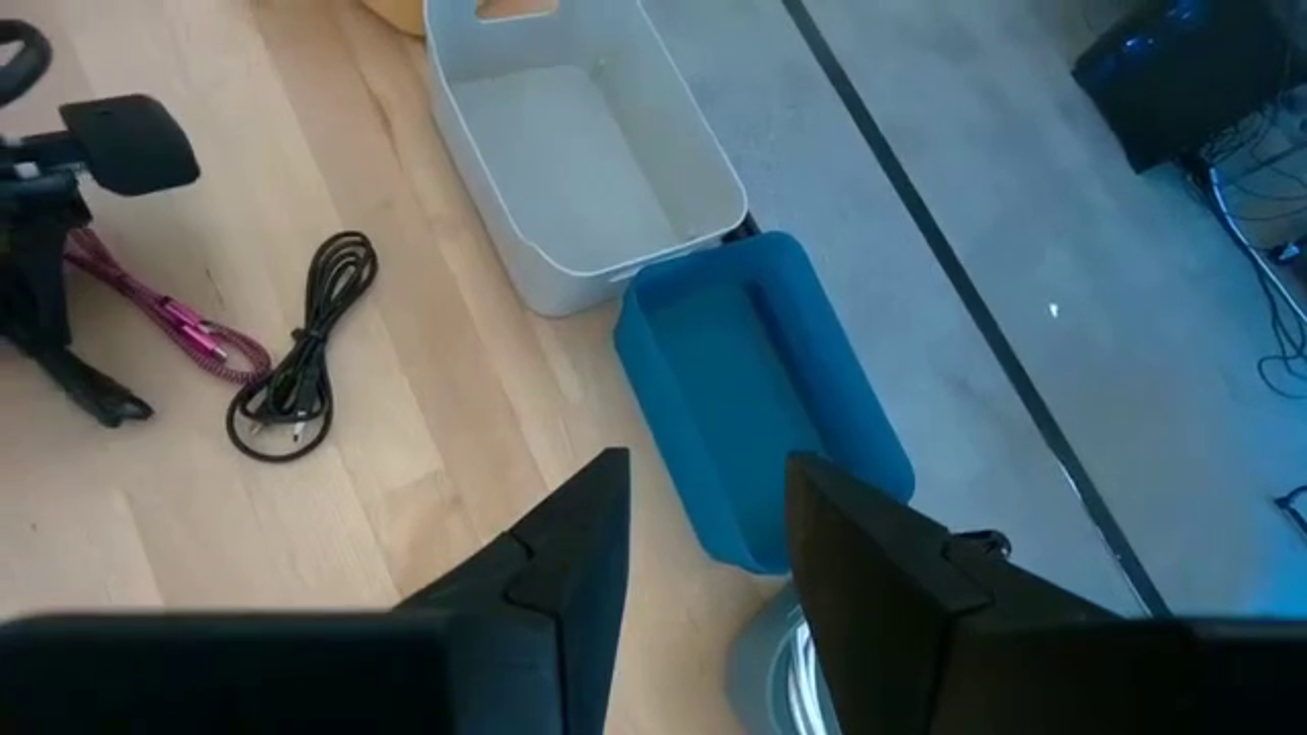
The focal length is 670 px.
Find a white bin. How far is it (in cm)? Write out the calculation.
Location: (601, 180)
Edge pixels: (465, 178), (672, 67)
Apparent size = √((672 - 465)² + (178 - 67)²) = 235 px
Physical size ≈ 14.7 cm
Depth = focal length × physical size / apparent size = 670 × 14.7 / 235 = 41.9 cm
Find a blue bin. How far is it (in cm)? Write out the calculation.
Location: (746, 378)
Edge pixels: (660, 449), (853, 351)
Apparent size = √((853 - 660)² + (449 - 351)²) = 216 px
Physical size ≈ 13.6 cm
Depth = focal length × physical size / apparent size = 670 × 13.6 / 216 = 42.2 cm
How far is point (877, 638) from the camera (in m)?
0.07
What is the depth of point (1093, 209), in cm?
208.3
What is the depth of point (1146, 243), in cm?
212.3
